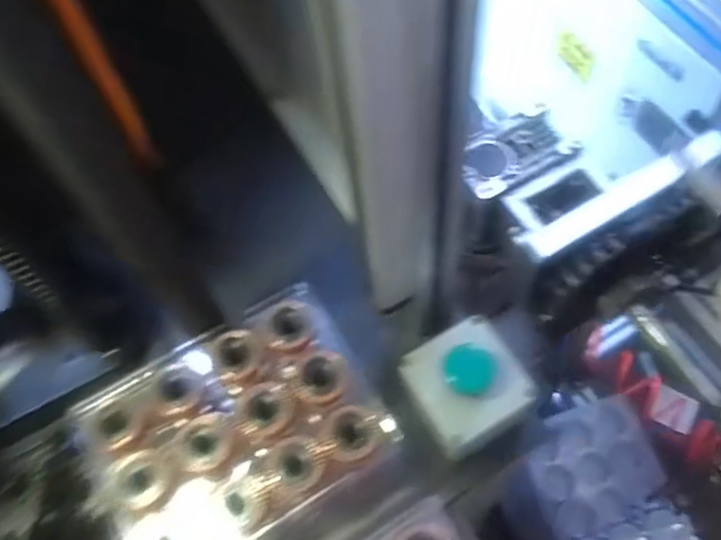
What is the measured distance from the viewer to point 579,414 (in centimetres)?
86.9

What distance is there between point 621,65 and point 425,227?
2.850 ft

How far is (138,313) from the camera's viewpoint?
63.9cm

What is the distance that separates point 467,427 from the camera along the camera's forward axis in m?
0.49

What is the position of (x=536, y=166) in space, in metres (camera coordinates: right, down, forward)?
(0.173, -0.102, 0.645)

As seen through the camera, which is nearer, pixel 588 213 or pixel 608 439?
pixel 588 213

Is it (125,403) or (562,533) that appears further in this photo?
(562,533)

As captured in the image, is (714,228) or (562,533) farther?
(562,533)

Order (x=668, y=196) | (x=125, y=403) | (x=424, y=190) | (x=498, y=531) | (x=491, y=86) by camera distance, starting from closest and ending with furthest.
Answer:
1. (x=424, y=190)
2. (x=125, y=403)
3. (x=668, y=196)
4. (x=498, y=531)
5. (x=491, y=86)

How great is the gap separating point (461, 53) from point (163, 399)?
1.105 ft

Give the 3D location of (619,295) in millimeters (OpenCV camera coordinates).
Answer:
(238, 23, 601)

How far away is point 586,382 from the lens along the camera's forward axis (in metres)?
1.28

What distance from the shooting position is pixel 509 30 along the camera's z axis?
46.40 inches

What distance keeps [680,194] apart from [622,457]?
1.317 feet

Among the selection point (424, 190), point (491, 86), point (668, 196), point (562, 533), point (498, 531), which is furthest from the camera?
point (491, 86)

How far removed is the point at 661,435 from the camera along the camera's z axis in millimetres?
1204

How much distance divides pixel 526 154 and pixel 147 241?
375mm

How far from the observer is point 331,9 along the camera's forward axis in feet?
0.85

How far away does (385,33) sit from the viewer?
0.28 m

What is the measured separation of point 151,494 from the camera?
0.48 meters

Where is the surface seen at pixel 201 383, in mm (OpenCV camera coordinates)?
(-115, 83, 507)

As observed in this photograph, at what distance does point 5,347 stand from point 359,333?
0.963ft

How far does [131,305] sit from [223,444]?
20.4 cm
